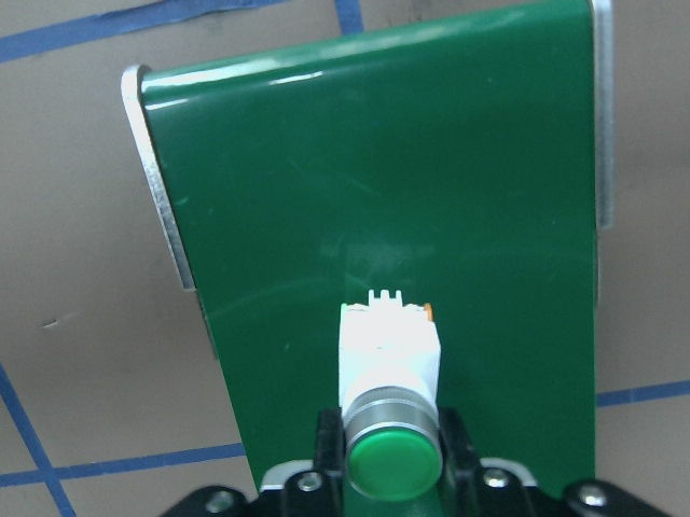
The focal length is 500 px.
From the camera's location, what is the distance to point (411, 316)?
169 millimetres

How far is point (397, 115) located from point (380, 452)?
0.106 metres

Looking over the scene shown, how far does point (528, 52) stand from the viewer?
161 millimetres

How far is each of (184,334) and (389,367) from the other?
16.7cm

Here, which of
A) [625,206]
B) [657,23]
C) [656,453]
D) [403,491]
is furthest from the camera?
[656,453]

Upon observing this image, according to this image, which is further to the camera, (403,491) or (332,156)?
(332,156)

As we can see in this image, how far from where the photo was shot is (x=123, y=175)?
249 mm

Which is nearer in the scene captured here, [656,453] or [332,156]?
[332,156]

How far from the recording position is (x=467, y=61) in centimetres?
16.2

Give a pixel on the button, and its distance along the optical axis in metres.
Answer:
[390, 357], 0.151 metres

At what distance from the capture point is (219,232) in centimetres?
18.1

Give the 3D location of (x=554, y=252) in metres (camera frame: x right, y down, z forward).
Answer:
(0.074, -0.001, 0.182)

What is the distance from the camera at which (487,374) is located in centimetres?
20.0

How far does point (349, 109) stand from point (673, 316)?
216 millimetres

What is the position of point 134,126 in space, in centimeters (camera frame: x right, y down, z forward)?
(-7.3, -4.4, 16.8)

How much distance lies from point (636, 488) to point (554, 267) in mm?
212

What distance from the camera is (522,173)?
0.173 meters

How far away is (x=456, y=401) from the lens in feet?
0.671
